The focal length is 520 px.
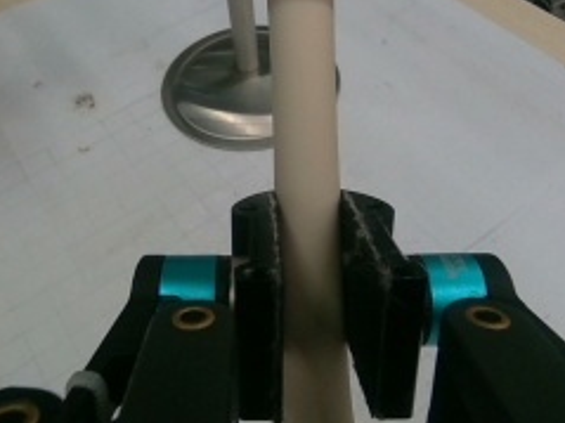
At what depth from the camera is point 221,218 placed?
1.170ft

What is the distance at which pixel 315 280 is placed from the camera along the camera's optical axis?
99 millimetres

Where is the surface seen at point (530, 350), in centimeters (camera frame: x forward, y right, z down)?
(6.2, 2.9, 1.7)

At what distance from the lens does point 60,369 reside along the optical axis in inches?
11.75

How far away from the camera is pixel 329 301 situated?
99mm

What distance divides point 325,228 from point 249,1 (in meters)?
0.310

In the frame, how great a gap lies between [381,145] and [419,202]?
0.186 feet

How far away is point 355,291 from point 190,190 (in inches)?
11.57

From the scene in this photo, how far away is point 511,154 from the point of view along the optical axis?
382 millimetres

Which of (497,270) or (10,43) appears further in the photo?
(10,43)

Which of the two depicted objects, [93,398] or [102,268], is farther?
[102,268]

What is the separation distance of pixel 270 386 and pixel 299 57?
0.191 ft

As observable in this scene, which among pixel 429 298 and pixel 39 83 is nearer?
pixel 429 298

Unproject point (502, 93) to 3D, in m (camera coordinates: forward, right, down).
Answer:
(0.417, 0.174, -0.094)

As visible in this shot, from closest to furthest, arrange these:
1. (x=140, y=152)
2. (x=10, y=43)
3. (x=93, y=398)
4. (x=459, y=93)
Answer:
(x=93, y=398) → (x=140, y=152) → (x=459, y=93) → (x=10, y=43)

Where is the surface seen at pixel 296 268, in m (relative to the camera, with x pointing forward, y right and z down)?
(0.099, 0.003, 0.011)

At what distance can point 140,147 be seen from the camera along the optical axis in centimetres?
39.7

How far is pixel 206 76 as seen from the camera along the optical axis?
43.1 centimetres

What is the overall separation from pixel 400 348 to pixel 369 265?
0.52 inches

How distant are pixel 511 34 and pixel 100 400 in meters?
0.486

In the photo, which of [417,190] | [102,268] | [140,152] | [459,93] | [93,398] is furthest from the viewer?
[459,93]

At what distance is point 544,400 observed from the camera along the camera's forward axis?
0.178 ft

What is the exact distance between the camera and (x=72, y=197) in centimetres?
37.1
